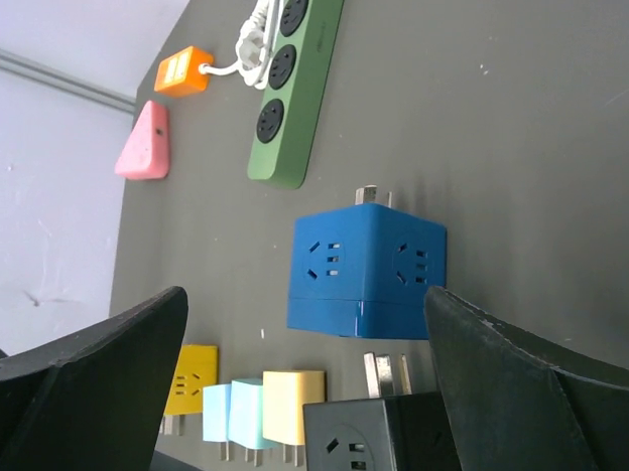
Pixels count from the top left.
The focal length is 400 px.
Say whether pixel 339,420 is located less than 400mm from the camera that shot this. Yes.
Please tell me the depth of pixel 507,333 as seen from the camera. 97mm.
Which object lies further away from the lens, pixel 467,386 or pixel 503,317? Pixel 503,317.
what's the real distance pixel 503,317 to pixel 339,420 86mm.
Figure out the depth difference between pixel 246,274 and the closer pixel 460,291 168mm.
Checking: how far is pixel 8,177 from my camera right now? 752mm.
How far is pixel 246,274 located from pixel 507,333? 288mm.
